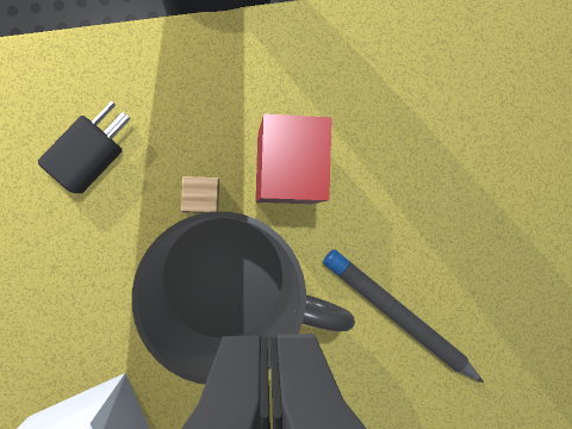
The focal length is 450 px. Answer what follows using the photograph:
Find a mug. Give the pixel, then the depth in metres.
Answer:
(221,291), 0.302 metres

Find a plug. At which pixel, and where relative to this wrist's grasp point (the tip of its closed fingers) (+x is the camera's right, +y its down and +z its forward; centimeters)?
(84, 151), offset (-12.0, -7.9, 16.0)

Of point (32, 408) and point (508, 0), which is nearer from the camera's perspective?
point (32, 408)

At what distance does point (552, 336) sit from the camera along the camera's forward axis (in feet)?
1.097

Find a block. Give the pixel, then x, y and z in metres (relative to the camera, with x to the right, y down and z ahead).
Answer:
(293, 159), at (0.004, -0.031, 0.255)

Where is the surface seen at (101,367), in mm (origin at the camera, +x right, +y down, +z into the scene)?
(-123, 102, 296)

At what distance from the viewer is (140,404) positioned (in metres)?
0.299

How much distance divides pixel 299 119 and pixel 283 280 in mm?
109

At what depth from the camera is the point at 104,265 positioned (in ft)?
0.975

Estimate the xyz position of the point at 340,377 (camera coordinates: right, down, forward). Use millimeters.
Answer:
(37, 113, 315)

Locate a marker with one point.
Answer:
(399,314)

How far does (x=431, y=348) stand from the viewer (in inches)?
12.28

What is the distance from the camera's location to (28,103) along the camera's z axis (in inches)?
11.52

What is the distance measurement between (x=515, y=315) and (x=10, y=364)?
34.9 cm

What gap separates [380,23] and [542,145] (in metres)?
0.147

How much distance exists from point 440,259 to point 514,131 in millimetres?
107

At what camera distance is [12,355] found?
0.949ft

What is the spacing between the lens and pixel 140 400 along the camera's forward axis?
0.980 feet

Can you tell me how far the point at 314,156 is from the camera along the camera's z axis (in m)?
0.257
